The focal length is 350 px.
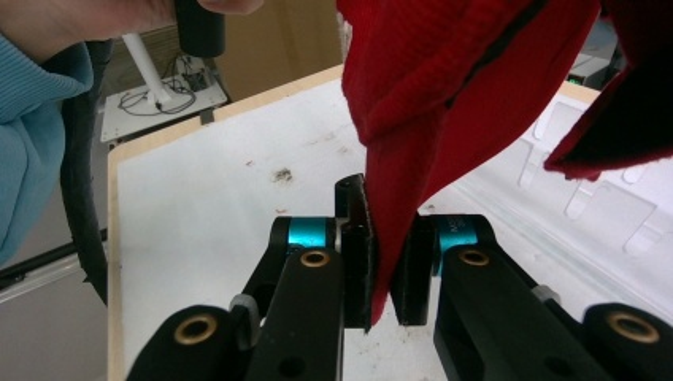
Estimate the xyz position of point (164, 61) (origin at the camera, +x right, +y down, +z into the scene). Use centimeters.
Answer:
(-111.7, -83.8, 223.0)

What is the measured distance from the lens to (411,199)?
0.076 metres

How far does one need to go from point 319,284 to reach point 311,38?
209.6cm

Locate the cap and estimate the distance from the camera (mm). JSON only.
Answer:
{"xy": [445, 96], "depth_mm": 60}

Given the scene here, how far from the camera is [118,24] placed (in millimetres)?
167

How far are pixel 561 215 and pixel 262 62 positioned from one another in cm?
189.3

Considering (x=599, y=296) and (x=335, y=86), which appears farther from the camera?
(x=335, y=86)

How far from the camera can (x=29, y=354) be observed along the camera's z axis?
110.3 centimetres

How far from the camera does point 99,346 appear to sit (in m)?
1.078

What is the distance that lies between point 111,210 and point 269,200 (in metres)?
0.178

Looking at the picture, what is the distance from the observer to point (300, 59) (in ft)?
6.544

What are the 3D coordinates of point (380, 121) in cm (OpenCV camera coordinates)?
(0.9, -1.4, 7.1)

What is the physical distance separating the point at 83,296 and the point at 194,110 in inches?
40.69

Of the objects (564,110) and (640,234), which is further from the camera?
(564,110)

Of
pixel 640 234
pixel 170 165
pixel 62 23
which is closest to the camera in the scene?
pixel 62 23

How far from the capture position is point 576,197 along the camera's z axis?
0.226m

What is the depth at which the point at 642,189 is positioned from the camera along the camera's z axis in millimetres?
250

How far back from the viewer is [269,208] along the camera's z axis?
333mm

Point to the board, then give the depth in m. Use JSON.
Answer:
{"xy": [223, 208], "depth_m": 0.343}
